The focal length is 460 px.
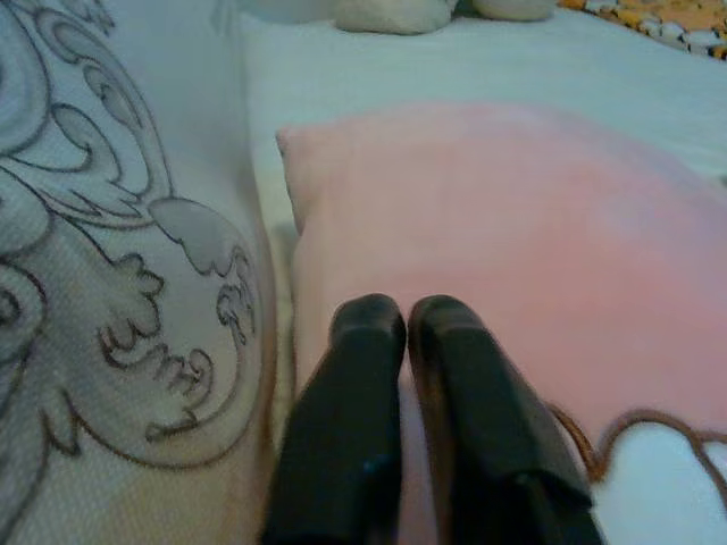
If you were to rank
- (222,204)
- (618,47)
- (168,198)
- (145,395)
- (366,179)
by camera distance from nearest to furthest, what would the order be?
(145,395)
(168,198)
(222,204)
(366,179)
(618,47)

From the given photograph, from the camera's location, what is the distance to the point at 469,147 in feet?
0.82

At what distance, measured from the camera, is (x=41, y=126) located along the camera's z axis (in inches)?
4.36

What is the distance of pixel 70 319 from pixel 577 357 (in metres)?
0.14

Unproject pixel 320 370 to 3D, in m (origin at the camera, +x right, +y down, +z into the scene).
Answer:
(-0.007, 0.016, 0.077)

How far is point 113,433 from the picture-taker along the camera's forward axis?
0.10 metres

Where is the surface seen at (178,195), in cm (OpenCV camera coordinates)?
(-6.4, -2.7, 16.0)

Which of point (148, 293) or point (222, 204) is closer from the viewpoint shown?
point (148, 293)

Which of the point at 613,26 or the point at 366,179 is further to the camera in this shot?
the point at 613,26

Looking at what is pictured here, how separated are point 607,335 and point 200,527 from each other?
136mm

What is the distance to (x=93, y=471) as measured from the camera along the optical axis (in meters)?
0.09

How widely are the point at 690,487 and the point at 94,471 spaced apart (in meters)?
0.14

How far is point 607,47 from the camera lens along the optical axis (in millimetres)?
804

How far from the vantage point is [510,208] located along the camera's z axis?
0.693 ft

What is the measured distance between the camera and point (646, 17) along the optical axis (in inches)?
35.41

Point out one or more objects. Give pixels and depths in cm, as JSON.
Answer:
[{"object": "pink fabric", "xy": [511, 228], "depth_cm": 20.1}]

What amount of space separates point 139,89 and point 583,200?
188mm

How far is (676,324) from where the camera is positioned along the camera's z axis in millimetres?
157
